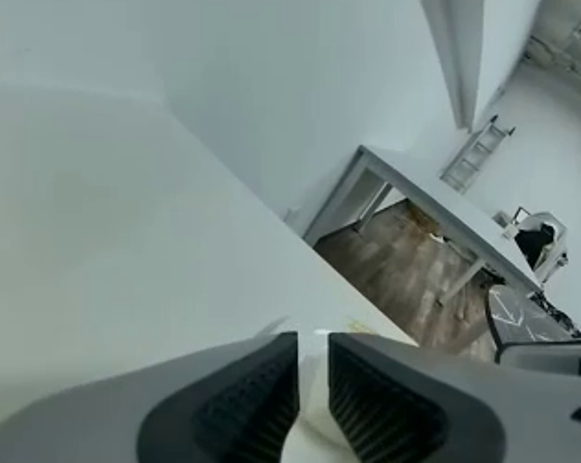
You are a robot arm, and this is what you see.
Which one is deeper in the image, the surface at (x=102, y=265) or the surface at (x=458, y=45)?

The surface at (x=458, y=45) is further away.

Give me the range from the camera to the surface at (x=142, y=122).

34.3 cm from the camera.

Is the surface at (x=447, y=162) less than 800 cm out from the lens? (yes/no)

yes

